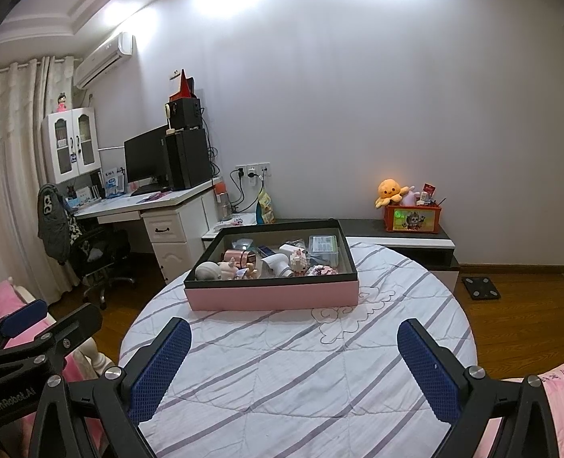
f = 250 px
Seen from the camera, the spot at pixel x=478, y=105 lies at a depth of 1.0 m.
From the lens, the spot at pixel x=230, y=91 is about 1.5 m away.
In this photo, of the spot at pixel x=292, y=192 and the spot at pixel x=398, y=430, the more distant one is the spot at pixel x=292, y=192.
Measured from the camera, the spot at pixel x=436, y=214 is 1.2 m away.
